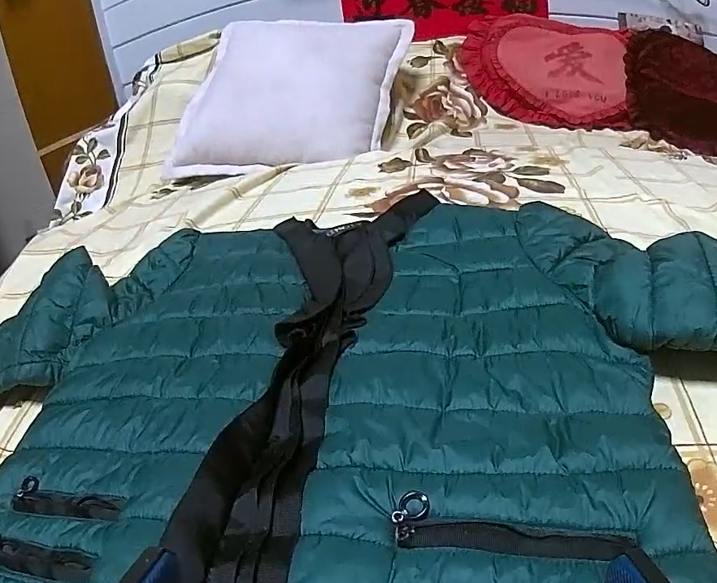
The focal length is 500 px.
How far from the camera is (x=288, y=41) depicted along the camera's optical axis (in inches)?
37.40

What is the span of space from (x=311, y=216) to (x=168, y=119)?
598 millimetres

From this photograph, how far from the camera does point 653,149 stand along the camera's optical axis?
862mm

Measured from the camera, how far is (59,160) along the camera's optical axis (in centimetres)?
136.6

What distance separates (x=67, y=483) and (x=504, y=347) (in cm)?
30.7

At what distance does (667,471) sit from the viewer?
21.3cm

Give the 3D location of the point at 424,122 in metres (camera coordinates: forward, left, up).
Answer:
(1.060, -0.138, 0.378)

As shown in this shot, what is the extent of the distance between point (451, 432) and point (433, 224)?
0.267 meters

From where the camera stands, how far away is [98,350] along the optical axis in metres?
0.406

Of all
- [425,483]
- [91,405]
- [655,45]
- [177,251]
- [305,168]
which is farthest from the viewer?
[655,45]

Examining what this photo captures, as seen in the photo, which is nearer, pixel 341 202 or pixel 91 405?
pixel 91 405

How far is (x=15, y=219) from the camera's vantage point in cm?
151.5

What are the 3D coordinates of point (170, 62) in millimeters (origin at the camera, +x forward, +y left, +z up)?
(1121, 469, 604)

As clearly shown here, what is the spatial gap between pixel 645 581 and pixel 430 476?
16.6cm

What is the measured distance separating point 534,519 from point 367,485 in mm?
84

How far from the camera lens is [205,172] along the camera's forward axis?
0.916 metres

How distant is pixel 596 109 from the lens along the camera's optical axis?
3.357 ft

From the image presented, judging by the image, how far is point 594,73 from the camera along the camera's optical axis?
3.369ft

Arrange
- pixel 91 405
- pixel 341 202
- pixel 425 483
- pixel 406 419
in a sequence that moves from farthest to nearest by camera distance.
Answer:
pixel 341 202
pixel 91 405
pixel 406 419
pixel 425 483

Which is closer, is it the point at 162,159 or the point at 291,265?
the point at 291,265

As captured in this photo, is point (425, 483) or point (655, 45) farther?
point (655, 45)

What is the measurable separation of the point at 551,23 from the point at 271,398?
1.197 m

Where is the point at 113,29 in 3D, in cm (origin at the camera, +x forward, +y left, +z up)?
(117.7, 68.9, 79.1)
